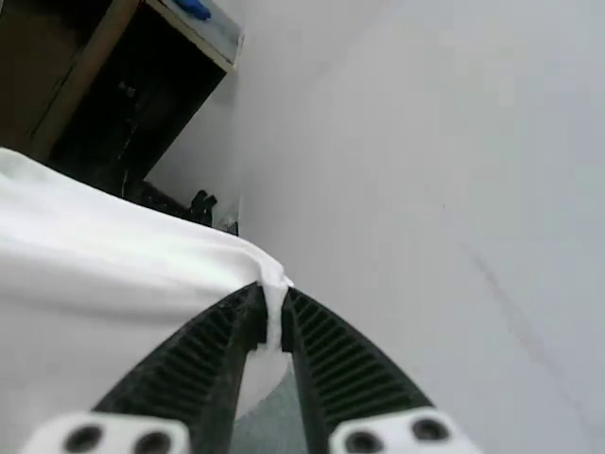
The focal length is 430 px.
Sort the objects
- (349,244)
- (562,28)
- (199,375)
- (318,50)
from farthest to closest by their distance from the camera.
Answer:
(318,50) → (349,244) → (562,28) → (199,375)

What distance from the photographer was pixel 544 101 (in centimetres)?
54.6

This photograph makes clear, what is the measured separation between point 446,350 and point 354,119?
1.564 ft

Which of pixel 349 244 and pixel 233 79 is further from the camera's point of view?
pixel 233 79

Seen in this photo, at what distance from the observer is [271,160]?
105.7cm

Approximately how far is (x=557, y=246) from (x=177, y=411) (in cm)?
50.9

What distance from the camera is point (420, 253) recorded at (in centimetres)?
62.8

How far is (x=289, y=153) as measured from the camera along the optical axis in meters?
1.002

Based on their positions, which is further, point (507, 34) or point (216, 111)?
point (216, 111)

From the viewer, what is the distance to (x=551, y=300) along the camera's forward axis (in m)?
0.468

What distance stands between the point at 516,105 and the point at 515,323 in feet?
0.945

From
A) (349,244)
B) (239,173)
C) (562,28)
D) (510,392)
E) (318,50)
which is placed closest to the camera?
(510,392)

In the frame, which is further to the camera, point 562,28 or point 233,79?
point 233,79

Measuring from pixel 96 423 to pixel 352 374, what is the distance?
50mm

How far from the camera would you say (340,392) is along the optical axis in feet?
0.287

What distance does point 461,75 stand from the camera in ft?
2.191

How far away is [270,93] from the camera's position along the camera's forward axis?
43.78 inches

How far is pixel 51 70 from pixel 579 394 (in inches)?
35.58

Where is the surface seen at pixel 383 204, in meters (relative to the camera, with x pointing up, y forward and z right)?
(0.027, 0.720, 0.145)

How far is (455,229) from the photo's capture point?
0.595 metres

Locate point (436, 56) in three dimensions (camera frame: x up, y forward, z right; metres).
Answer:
(0.275, 0.721, 0.233)

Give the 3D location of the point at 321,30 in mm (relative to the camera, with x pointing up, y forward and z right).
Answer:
(443, 1004, 58)

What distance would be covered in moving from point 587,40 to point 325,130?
0.488 m
